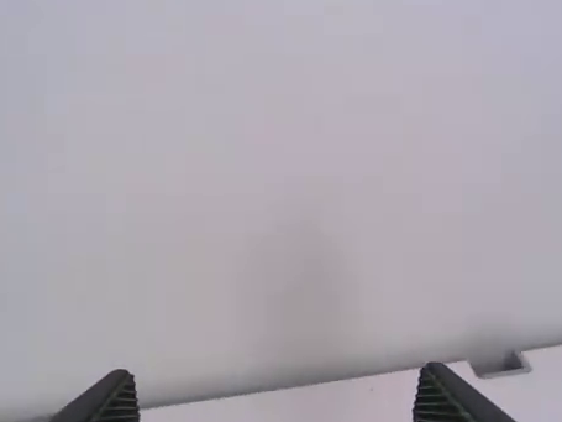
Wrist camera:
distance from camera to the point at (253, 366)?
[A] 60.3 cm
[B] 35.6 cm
[A]
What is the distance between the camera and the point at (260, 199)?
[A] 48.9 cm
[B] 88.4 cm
[A]
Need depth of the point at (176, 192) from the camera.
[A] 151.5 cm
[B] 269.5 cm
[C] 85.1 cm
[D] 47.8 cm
[D]
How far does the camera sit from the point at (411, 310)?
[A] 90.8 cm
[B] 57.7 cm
[B]
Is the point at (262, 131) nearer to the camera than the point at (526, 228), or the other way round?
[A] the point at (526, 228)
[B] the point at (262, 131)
[B]
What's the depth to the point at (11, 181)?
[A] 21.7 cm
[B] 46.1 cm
[B]
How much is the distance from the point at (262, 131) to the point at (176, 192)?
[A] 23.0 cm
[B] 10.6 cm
[B]
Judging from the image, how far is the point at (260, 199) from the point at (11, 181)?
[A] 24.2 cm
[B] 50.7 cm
[A]
